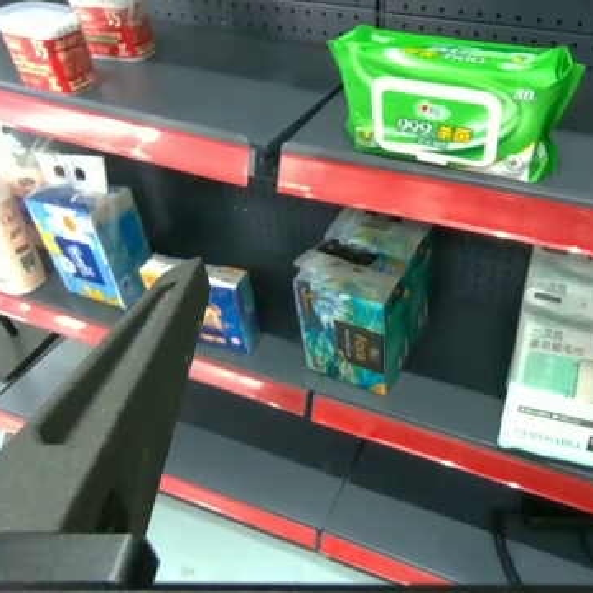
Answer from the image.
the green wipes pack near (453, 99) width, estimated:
0.107 m
